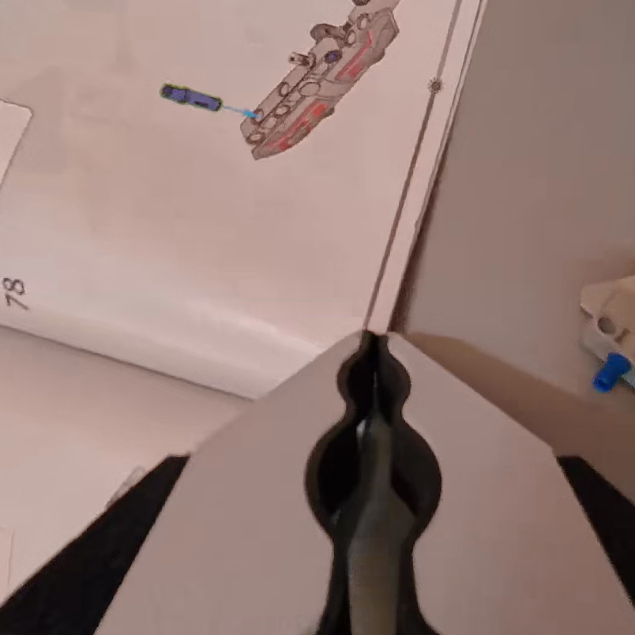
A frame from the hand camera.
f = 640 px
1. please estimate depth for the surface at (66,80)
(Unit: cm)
18.5
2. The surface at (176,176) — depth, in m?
0.173
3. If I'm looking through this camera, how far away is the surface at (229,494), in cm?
8.9
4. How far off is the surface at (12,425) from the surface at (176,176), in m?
0.076
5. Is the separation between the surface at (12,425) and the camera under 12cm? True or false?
false
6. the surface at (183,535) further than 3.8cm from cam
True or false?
true
